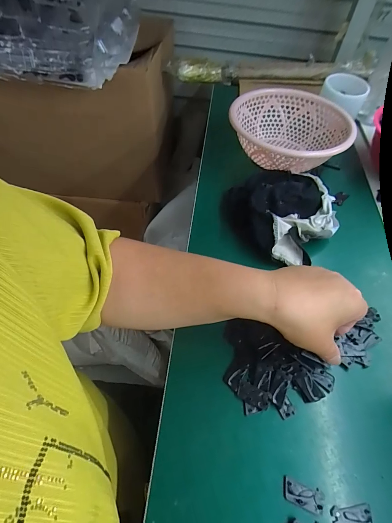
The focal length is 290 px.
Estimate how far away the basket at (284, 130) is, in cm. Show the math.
Endpoints: (228, 117), (356, 136)
Real size ≈ 22.9 cm
Size in the image = √((356 − 228)² + (136 − 117)²) = 129 px
Distance from the camera = focal length × real size ÷ size in the image = 290 × 22.9 ÷ 129 = 51.5 cm
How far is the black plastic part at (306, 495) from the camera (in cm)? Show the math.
Endpoints: (283, 488), (323, 505)
Real size ≈ 3.8 cm
Size in the image = √((323 − 283)² + (505 − 488)²) = 43 px
Distance from the camera = focal length × real size ÷ size in the image = 290 × 3.8 ÷ 43 = 25.6 cm
